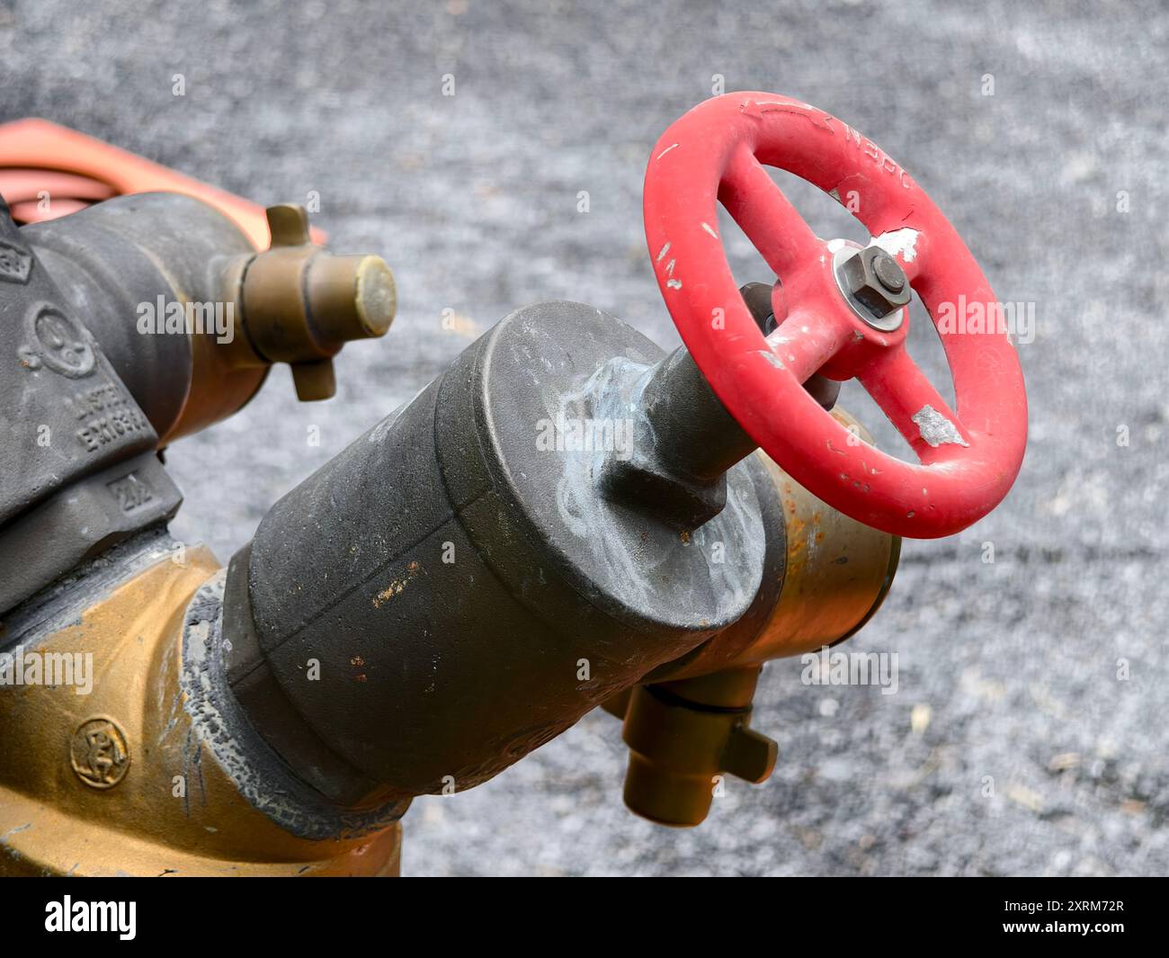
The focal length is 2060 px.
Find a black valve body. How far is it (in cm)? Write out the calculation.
Pixel: (477, 569)
Opposite edges: (262, 729), (753, 458)
Apparent span = sqrt((753 - 262)^2 + (729 - 458)^2) = 561 px
Actual span ≈ 13.8 cm
Depth = focal length * actual span / apparent span = 2060 * 13.8 / 561 = 50.7 cm
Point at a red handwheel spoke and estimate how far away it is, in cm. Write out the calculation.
Pixel: (766, 214)
Opposite edges: (731, 156), (799, 264)
Apparent span = sqrt((799 - 731)^2 + (264 - 156)^2) = 128 px
Actual span ≈ 3.0 cm
Depth = focal length * actual span / apparent span = 2060 * 3.0 / 128 = 48.3 cm
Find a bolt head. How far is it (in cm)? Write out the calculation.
Pixel: (875, 281)
Opposite edges: (849, 256), (901, 307)
Apparent span = sqrt((901 - 849)^2 + (307 - 256)^2) = 73 px
Actual span ≈ 1.7 cm
Depth = focal length * actual span / apparent span = 2060 * 1.7 / 73 = 48.0 cm
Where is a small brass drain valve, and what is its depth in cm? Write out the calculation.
Pixel: (312, 302)
Opposite edges: (284, 203), (335, 390)
Apparent span = sqrt((335 - 284)^2 + (390 - 203)^2) = 194 px
Actual span ≈ 6.3 cm
Depth = focal length * actual span / apparent span = 2060 * 6.3 / 194 = 66.9 cm
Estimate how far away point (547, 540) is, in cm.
48.1
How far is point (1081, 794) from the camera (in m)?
0.889
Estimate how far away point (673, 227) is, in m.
0.459
